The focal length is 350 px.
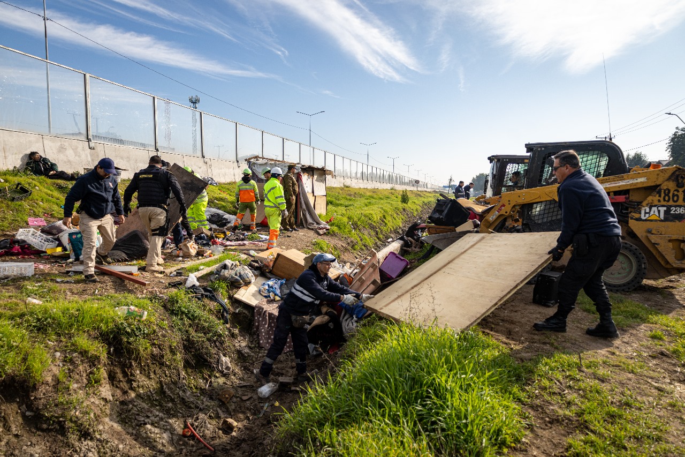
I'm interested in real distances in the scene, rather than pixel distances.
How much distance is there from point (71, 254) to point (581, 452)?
688 cm

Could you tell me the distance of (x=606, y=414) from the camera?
7.86 feet

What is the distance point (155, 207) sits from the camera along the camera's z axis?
5.59 meters

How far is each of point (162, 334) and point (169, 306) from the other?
51 centimetres

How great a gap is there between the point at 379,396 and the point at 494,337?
1.78m

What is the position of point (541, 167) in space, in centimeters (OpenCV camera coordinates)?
(407, -125, 711)

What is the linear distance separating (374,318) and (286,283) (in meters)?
2.04

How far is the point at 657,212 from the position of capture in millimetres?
5281

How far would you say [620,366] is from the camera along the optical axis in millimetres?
3033

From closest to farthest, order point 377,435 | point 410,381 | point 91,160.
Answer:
point 377,435, point 410,381, point 91,160

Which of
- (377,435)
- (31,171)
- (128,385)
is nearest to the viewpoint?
(377,435)

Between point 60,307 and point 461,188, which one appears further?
point 461,188

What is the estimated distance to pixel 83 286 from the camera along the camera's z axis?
458 cm

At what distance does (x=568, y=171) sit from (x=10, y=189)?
10.2 metres

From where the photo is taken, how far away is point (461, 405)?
2.27 meters

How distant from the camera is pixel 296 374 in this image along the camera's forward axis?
4.73 m

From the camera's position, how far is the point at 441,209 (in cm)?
973

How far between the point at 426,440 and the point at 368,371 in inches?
29.9

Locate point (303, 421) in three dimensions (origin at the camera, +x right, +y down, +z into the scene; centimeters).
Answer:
(-30, 145, 261)

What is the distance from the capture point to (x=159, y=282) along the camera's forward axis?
5.17 metres

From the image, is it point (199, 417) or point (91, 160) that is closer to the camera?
point (199, 417)

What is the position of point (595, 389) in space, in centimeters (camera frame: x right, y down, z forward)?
(194, 123, 266)
